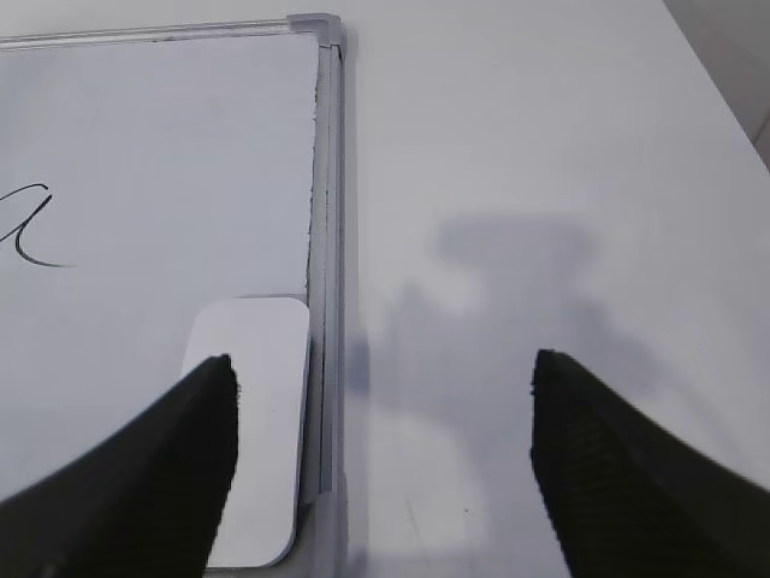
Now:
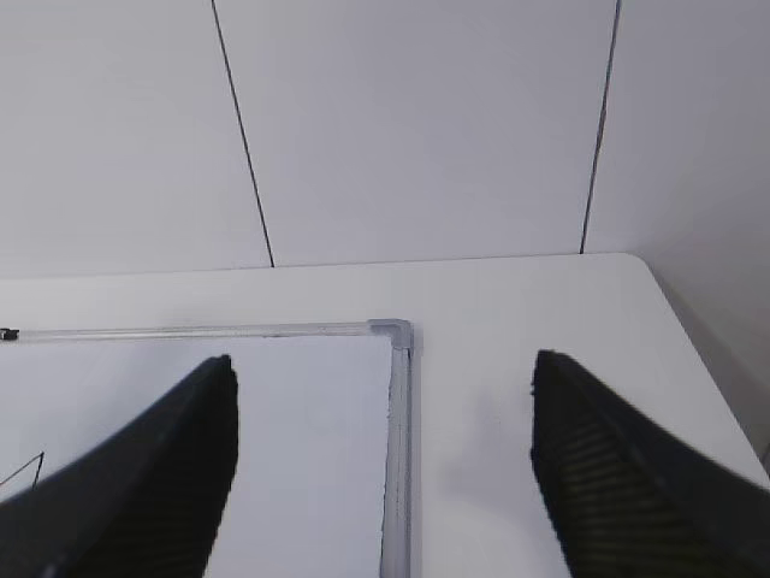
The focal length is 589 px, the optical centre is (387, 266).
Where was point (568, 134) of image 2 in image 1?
out of view
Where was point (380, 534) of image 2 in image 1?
[307, 238]
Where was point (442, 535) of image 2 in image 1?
[381, 237]
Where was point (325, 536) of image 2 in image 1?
[240, 244]
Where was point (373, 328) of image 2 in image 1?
[293, 24]
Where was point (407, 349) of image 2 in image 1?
[337, 48]
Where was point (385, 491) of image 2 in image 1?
[312, 196]
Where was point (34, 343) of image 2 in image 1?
out of view
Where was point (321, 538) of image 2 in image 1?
[235, 247]
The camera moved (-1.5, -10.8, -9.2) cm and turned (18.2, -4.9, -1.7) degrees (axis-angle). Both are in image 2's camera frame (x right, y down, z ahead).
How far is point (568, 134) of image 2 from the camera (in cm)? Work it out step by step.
In image 1: out of view, so can't triangulate
Depth ≈ 66.9 cm
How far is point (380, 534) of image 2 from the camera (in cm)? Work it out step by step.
In image 1: (307, 238)
Lens distortion: small
With the camera's turn undone = (307, 238) rotated by (-18.2, 4.9, 1.7) degrees = (354, 427)
Disparity in y = 427 − 534 = -107 px
Pixels from centre = 427 − 266 = 161 px
Depth = (focal length × move down − pixels from centre × move ahead) / disparity = (589 × (-10.8) − 161 × (-9.2)) / (-107) = (-6361.2 − (-1481.2)) / (-107) = -4880 / (-107) = 45.6 cm
